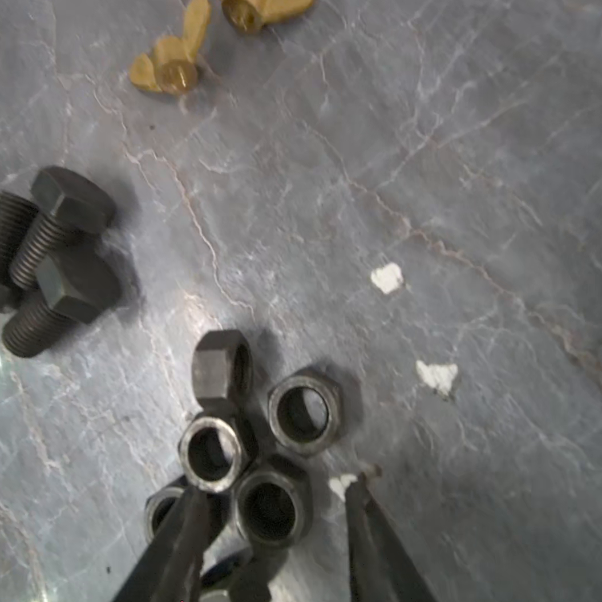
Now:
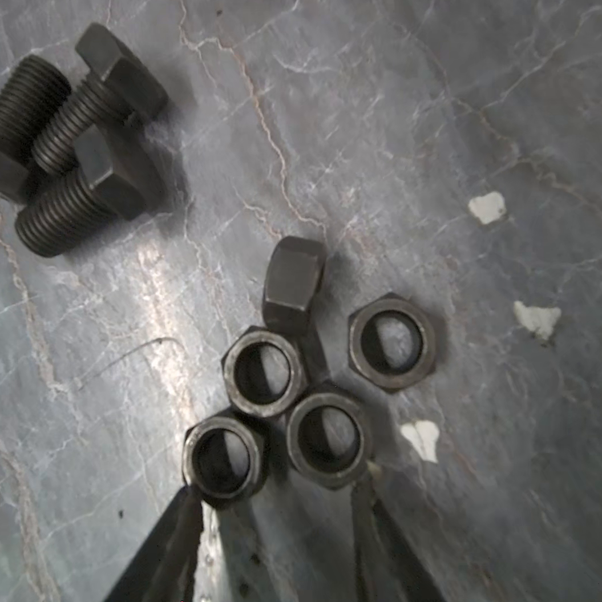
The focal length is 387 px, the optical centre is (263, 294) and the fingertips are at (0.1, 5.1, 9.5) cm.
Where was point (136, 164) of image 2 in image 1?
[86, 280]
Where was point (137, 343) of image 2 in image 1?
[110, 422]
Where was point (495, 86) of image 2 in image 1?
[385, 167]
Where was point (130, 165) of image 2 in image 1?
[81, 282]
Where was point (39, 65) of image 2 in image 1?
[9, 200]
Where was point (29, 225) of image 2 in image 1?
[11, 336]
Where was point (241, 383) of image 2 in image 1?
[196, 462]
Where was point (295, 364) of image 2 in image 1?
[235, 443]
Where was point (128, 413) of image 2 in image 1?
[107, 482]
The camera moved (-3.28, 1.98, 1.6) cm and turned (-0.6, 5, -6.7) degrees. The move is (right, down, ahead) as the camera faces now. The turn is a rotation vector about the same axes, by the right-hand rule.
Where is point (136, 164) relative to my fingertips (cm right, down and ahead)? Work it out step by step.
Match in image 1: (86, 280)
Lens distortion: small
Without the rotation = (86, 280) rotated by (0.6, -5, 6.7) degrees = (47, 252)
Parallax in x = 47 - 136 = -89 px
Pixels from centre = 47 - 263 = -216 px
Depth = (focal length × move right - pixels from centre × move ahead) / parallax = (387 × (-3.28) - (-216) × 1.6) / (-89) = (-1269.36 - (-345.6)) / (-89) = -923.76 / (-89) = 10.4 cm
Right of the camera ≈ -3.4 cm
Down from the camera ≈ -3.3 cm
Offset = (right, down, depth) - fingertips = (-3.4, -3.3, 10.4) - (0.1, 5.1, 9.5) = (-3.5, -8.4, 0.9) cm
If I closed now, would that point be between the fingertips? no
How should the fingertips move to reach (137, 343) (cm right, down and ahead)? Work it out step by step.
Match in image 1: (110, 422)
Lens distortion: small
Without the rotation = (110, 422) rotated by (0.6, -5, 6.7) degrees = (56, 401)
Parallax in x = 56 - 137 = -81 px
Pixels from centre = 56 - 263 = -207 px
Depth = (focal length × move right - pixels from centre × move ahead) / parallax = (387 × (-3.28) - (-207) × 1.6) / (-81) = (-1269.36 - (-331.2)) / (-81) = -938.16 / (-81) = 11.6 cm
Right of the camera = (x - centre x) × depth / focal length = (137 - 263) × 11.6 / 387 = -3.8 cm
Down from the camera = (y - centre y) × depth / focal length = (343 - 294) × 11.6 / 387 = 1.5 cm
Offset = (right, down, depth) - fingertips = (-3.8, 1.5, 11.6) - (0.1, 5.1, 9.5) = (-3.9, -3.6, 2.1) cm
If I closed now, would that point be between the fingertips? no
